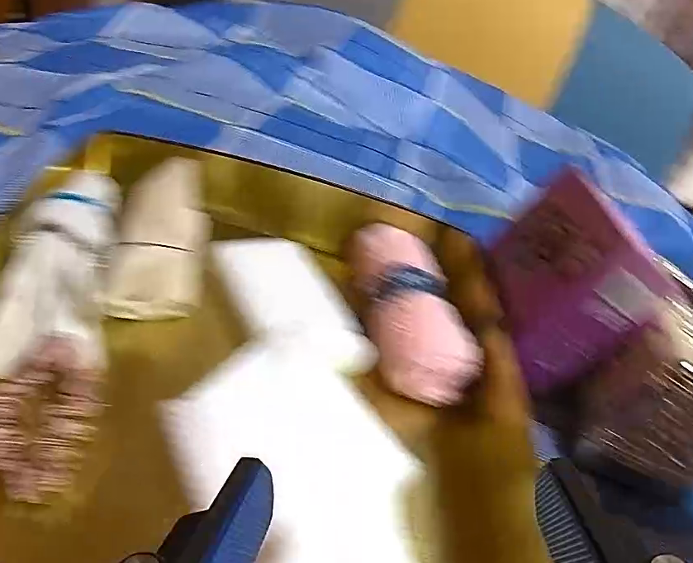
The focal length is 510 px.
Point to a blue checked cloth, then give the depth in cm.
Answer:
(333, 100), 64.7 cm

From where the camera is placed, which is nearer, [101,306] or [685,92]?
[101,306]

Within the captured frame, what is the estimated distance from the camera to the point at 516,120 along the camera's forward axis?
90.7cm

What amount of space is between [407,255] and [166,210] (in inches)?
6.02

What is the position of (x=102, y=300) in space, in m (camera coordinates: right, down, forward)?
(-0.123, 0.007, 0.236)

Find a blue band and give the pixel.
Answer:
(408, 281)

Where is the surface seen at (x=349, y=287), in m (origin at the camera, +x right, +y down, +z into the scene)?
(0.002, 0.004, 0.340)

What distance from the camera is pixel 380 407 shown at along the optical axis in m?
0.267

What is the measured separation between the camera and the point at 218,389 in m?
0.233

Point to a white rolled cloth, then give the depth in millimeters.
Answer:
[52,280], 220 millimeters

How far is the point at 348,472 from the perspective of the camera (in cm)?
22.4

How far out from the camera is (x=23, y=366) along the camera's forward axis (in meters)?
0.194

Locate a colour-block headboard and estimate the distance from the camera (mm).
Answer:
[479, 10], 945 mm

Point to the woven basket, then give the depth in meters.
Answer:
[670,413], 0.233 meters

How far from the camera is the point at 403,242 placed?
1.102 feet

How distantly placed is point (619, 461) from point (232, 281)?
25.0 centimetres

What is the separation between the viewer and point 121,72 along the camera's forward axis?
508 millimetres

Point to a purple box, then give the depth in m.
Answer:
(580, 280), 0.249 m

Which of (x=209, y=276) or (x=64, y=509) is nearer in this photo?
(x=64, y=509)

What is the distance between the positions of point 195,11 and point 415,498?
0.834 meters

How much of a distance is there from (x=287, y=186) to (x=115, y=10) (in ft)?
2.005

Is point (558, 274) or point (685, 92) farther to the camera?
point (685, 92)

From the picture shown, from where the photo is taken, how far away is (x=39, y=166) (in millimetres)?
331
